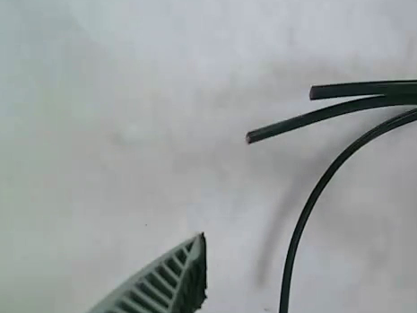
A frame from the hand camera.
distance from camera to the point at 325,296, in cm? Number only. 15.6
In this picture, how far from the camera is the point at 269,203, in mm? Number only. 160
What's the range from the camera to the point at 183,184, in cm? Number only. 16.4
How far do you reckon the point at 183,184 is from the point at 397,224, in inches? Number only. 3.4
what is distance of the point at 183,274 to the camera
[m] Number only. 0.104
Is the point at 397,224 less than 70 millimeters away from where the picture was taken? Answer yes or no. No
